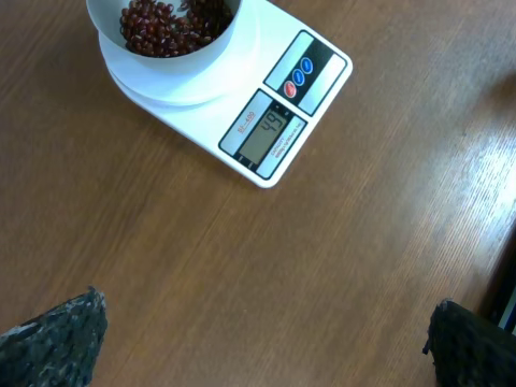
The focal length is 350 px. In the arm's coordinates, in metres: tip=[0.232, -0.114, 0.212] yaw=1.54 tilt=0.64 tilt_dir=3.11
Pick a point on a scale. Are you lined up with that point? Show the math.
Scale: at (245, 102)
Where the gripper would land, going straight down: (272, 275)
Error right in the picture ≈ -0.026 m
Error up in the picture ≈ 0.154 m
Picture right, in the arm's axes = (cos(yaw), sin(yaw)) = (cos(1.54), sin(1.54)) = (0.031, 1.000)
Picture up, in the arm's axes = (-sin(yaw), cos(yaw)) = (-1.000, 0.031)
Move = error right × picture right + error up × picture up = -0.026 × (0.031, 1.000) + 0.154 × (-1.000, 0.031) = (-0.155, -0.021) m
New position = tip + move = (0.232, -0.114) + (-0.155, -0.021) = (0.077, -0.135) m
Distance to move = √((-0.155)² + (-0.021)²) = 0.156 m
Lined up (within 0.02 m)? 0.156 ≥ 0.02, so no
